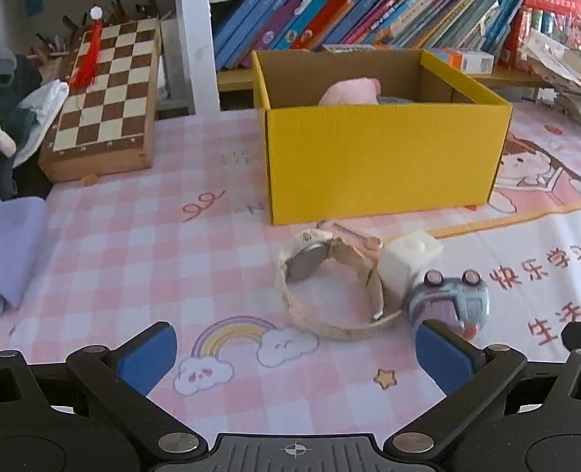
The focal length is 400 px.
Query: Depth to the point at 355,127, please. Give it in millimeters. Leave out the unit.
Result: 320
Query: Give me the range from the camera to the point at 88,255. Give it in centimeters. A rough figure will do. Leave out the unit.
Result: 35
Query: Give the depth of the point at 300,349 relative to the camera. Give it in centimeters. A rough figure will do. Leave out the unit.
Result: 27
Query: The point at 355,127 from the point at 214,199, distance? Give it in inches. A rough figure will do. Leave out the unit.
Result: 7
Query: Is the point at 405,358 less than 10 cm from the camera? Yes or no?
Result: No.
